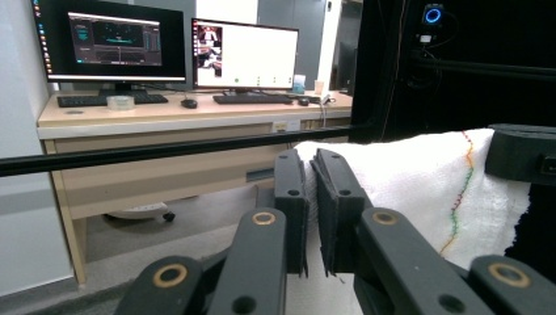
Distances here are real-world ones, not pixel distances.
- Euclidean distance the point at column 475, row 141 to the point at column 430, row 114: 1.38 m
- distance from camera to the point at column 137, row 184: 1.24 m
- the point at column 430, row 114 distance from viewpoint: 1.36 m
